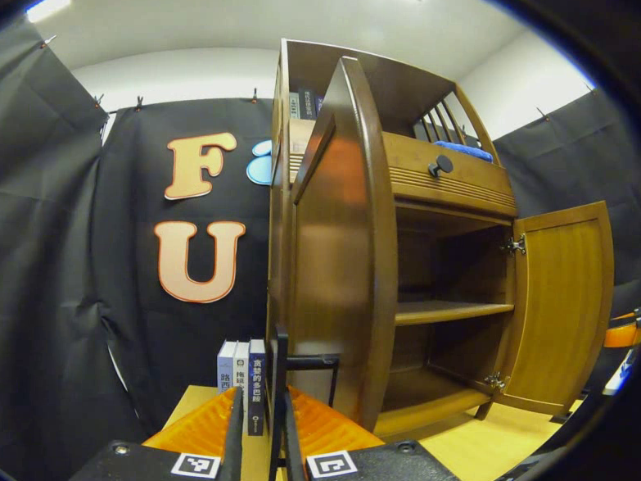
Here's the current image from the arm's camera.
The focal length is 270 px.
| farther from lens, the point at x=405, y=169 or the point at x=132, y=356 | the point at x=132, y=356 |
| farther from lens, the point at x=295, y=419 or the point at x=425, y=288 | the point at x=425, y=288 |
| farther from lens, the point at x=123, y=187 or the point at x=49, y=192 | the point at x=123, y=187 |
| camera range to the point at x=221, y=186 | 80.8 centimeters |
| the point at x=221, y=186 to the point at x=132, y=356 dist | 75.4 centimeters |
